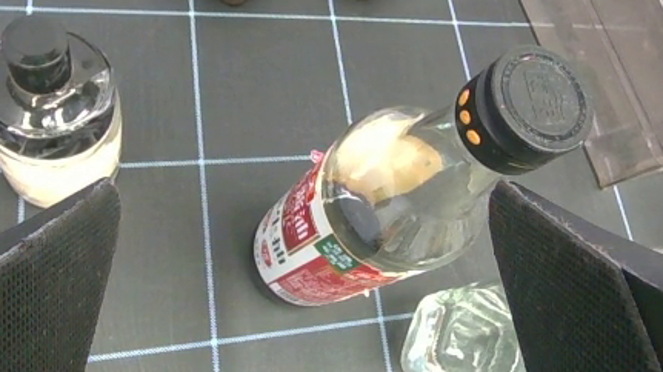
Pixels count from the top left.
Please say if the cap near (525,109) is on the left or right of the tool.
right
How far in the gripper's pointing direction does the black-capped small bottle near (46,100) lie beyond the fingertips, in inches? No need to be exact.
3
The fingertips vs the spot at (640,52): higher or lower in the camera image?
lower
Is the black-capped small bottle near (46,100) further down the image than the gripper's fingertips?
no
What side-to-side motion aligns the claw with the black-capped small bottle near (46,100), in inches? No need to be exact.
4 left
